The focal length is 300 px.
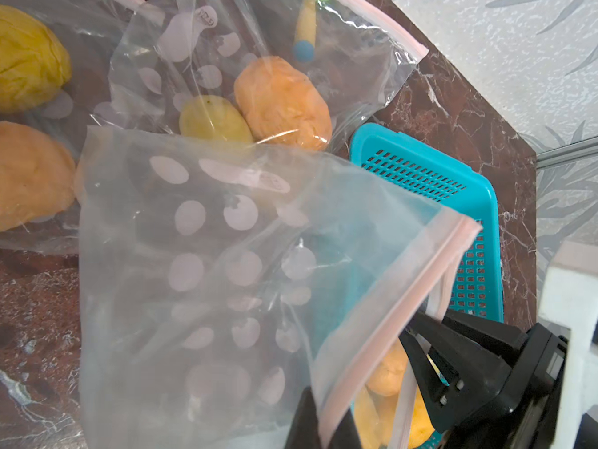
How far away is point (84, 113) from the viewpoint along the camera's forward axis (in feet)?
0.871

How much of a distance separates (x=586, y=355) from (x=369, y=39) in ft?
0.886

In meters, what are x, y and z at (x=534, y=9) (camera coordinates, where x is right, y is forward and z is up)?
(0.403, 0.486, 0.344)

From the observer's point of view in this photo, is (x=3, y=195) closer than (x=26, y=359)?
Yes

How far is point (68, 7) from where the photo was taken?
26.8 centimetres

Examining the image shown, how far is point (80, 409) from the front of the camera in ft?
0.780

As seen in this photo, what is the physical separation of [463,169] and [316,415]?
1.211 feet

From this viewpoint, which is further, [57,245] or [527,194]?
[527,194]

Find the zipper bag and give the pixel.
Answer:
[199, 290]

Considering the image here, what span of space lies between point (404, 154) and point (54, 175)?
0.980 feet

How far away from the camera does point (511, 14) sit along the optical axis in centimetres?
50.0

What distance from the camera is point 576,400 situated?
12.4 cm

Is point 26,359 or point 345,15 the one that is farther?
point 345,15

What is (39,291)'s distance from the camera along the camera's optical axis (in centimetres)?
23.7

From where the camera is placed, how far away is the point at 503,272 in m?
0.589

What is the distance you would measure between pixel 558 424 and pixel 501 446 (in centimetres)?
2.9

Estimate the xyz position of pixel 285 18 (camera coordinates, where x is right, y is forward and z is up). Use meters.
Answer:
(-0.010, 0.264, 0.165)

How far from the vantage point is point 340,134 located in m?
0.283
